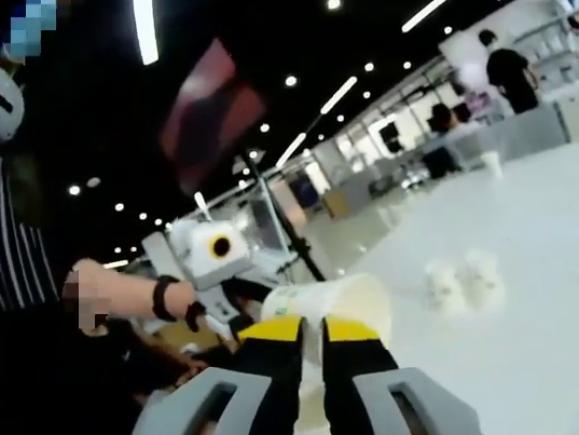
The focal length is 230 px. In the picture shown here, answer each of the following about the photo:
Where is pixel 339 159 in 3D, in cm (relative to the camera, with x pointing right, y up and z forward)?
(114.8, 136.6, 515.3)

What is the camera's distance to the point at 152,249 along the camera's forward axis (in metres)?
4.673

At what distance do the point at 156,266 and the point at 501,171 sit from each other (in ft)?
18.871

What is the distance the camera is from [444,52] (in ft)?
9.256

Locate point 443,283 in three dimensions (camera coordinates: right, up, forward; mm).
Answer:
(240, -106, 291)

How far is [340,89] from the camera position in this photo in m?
3.885

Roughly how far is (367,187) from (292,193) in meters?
1.762

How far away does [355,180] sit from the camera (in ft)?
15.759

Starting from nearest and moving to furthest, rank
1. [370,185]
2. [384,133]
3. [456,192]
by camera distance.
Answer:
[456,192] → [384,133] → [370,185]

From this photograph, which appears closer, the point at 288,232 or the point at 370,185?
the point at 288,232

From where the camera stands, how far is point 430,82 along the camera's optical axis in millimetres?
3678

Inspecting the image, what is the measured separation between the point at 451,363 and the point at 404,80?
18.736 ft

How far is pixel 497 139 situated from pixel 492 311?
88.7 centimetres

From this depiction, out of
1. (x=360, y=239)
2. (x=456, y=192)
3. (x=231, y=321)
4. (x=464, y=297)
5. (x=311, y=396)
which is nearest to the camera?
(x=231, y=321)

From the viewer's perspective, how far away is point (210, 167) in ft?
2.425

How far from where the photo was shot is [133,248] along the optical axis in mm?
4893

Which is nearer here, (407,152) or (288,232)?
(288,232)

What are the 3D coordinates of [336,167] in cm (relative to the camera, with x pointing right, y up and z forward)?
(109.8, 116.0, 518.1)

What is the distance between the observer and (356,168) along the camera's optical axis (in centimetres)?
498.0

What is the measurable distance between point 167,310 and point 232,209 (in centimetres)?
550.9

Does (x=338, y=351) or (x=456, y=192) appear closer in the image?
(x=338, y=351)

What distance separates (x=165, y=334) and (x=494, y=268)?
7.247 feet

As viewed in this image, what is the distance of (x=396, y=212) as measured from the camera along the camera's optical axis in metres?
3.547
